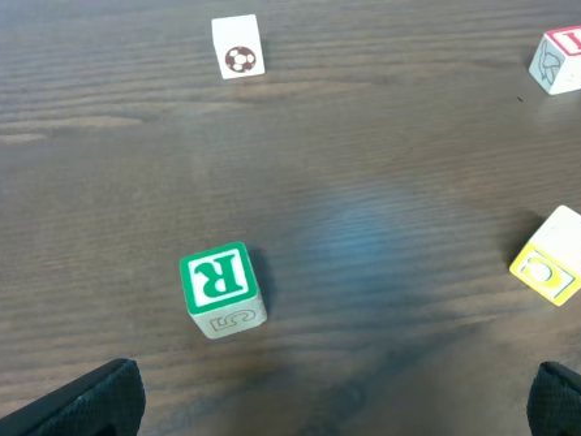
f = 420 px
Operator: Relative to the cube at (571, 50), is the camera's pointing error a rightward one?
Robot: no
Operator: Which side of the frame should the arm head for if it wants to touch the cube at (571, 50): left or right?
Robot: right
Operator: Moving the yellow-sided block at (551, 279) away from the photo's centre by pushing: which side is the pusher on, right or left?
Robot: left
Operator: To approach the yellow-sided block at (551, 279), should a gripper at the image's centre head right or left in the picture?
Robot: right
